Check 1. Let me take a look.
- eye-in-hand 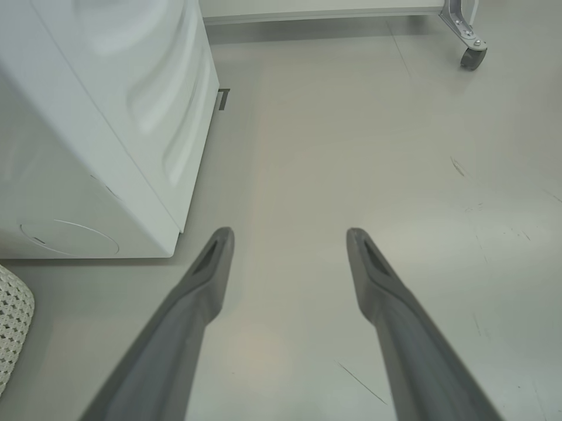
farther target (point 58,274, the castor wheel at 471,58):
castor wheel at 471,58
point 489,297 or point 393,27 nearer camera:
point 489,297
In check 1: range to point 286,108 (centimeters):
67
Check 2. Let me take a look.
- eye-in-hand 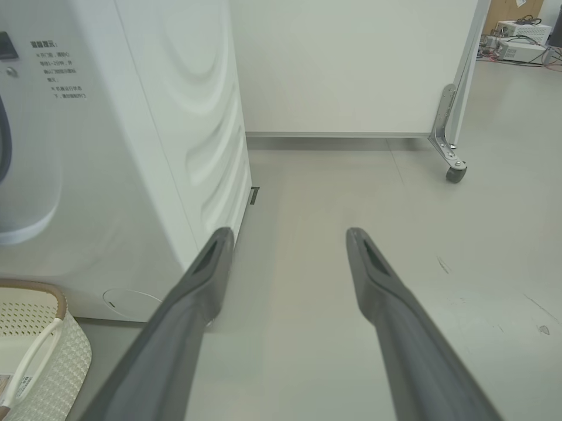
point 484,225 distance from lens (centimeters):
72
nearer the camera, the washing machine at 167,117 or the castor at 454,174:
washing machine
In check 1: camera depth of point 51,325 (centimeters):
38
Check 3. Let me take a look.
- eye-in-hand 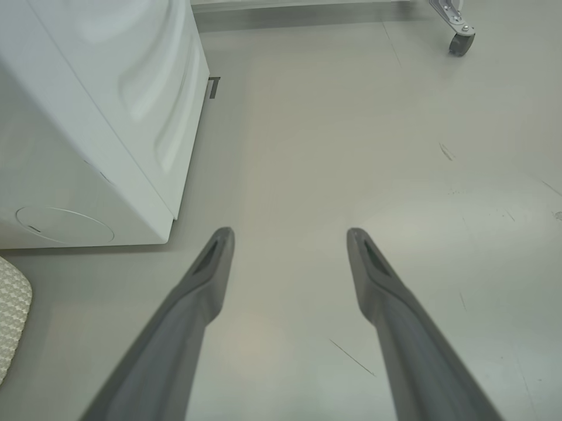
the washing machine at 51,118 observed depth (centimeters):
23
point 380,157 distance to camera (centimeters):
54
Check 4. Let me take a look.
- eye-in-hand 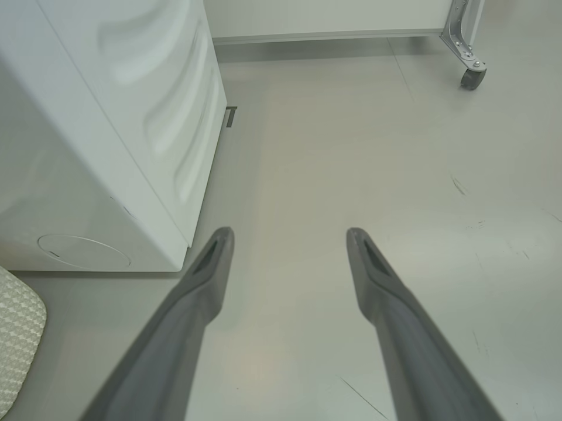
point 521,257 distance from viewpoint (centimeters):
43
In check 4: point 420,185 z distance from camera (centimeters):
54
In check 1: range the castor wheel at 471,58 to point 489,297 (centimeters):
61
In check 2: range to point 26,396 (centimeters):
32
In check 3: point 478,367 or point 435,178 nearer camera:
point 478,367
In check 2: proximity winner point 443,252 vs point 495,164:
point 443,252
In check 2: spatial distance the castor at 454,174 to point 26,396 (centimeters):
104
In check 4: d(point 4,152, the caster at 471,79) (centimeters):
90
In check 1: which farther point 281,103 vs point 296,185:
point 281,103
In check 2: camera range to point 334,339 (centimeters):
50
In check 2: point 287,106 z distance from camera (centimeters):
98
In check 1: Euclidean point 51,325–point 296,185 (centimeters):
42
